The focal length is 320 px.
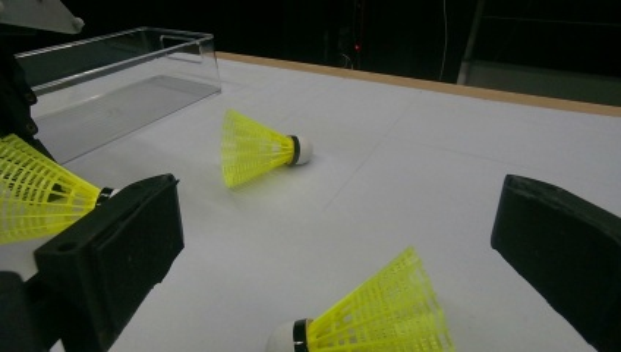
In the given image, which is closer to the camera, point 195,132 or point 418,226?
point 418,226

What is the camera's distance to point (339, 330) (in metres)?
0.131

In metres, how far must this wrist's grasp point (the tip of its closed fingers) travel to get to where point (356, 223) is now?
0.124

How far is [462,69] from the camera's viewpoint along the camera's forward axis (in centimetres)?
145.9

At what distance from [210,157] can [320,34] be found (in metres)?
1.495

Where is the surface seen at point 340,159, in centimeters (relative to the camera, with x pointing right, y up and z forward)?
(2.9, 1.6, 30.0)

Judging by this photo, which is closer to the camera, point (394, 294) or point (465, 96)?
point (394, 294)

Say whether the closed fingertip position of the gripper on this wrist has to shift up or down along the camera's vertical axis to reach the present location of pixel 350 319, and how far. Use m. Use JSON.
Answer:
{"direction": "down", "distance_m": 0.053}

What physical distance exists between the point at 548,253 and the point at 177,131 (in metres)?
0.360

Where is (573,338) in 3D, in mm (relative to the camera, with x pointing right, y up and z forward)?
(133, -82, 159)

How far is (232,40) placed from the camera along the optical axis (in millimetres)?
1496

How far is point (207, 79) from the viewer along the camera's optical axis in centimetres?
42.7

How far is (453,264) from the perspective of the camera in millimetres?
198

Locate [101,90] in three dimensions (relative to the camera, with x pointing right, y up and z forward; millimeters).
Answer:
(-208, 85, 315)

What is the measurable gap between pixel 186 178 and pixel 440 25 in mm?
1489

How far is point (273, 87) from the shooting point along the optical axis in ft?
1.521

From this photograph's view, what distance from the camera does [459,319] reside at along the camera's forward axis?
0.169 m

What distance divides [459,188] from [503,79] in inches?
56.38

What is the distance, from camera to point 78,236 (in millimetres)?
53

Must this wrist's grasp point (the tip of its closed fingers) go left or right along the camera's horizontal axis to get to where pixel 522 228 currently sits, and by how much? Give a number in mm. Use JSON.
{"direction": "right", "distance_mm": 44}

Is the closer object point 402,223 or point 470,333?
point 470,333

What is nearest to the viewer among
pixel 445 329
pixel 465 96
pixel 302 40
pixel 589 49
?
pixel 445 329

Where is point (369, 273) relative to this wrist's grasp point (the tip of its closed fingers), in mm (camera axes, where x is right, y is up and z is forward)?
(28, -53, 83)

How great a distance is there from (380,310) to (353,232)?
0.327 ft

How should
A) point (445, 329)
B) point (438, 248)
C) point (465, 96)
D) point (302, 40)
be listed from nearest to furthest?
point (445, 329)
point (438, 248)
point (465, 96)
point (302, 40)

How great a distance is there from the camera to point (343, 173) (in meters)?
0.281

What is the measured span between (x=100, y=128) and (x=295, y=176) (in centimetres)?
21.6
